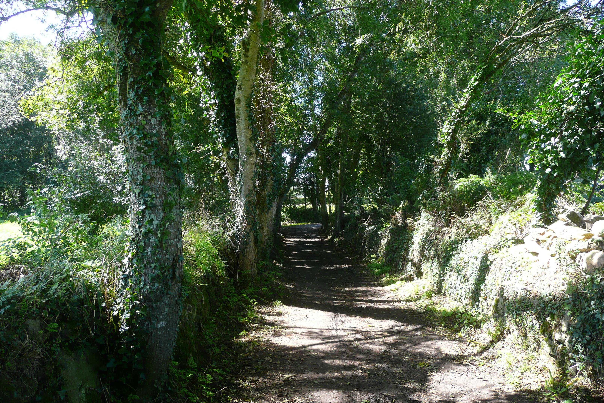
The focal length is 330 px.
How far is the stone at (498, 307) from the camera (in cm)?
556.6
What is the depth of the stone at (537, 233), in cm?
573.0
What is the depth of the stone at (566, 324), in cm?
422.3
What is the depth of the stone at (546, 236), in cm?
544.1
